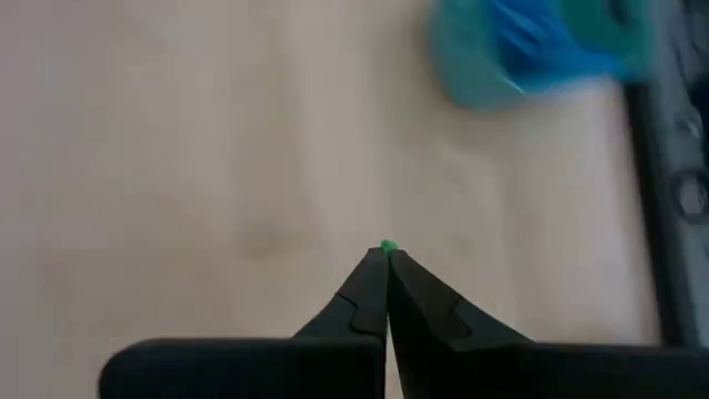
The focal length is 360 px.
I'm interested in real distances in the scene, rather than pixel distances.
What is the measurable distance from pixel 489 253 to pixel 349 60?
0.168 m

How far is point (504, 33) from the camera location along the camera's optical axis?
9.39 inches

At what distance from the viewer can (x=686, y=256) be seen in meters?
0.319

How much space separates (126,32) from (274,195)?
4.57 inches

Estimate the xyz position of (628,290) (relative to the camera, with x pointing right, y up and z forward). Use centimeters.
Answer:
(24.0, -8.0, 31.4)

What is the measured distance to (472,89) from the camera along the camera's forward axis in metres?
0.230

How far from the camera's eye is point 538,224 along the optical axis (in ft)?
0.929

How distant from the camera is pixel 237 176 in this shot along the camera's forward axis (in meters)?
0.205

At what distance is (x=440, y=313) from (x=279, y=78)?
0.620ft

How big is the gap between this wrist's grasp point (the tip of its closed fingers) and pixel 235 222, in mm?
122

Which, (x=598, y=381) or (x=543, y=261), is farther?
(x=543, y=261)

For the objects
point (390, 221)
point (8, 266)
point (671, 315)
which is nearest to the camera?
point (8, 266)

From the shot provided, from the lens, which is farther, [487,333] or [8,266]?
[8,266]

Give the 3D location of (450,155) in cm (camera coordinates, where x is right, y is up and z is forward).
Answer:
(6.7, 3.2, 25.8)

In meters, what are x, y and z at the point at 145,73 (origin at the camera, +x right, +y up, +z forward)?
(-0.114, 0.068, 0.192)

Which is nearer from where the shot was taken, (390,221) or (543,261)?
(390,221)

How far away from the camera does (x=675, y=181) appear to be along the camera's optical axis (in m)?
0.320

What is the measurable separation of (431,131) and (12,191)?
0.235 meters

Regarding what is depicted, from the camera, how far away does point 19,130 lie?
0.559ft

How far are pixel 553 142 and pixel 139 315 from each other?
12.40 inches

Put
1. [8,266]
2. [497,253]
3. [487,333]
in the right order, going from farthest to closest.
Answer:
[497,253]
[8,266]
[487,333]

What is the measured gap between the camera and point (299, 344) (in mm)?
35

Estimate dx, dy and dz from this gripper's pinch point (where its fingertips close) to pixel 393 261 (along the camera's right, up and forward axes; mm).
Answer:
(-1, 3, -13)

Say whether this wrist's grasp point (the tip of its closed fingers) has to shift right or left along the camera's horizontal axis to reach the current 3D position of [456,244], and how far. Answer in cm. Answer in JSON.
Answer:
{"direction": "right", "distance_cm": 6.0}

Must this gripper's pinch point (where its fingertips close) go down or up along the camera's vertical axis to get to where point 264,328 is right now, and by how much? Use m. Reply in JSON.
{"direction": "down", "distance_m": 0.054}

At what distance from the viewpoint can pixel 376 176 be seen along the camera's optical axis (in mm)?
236
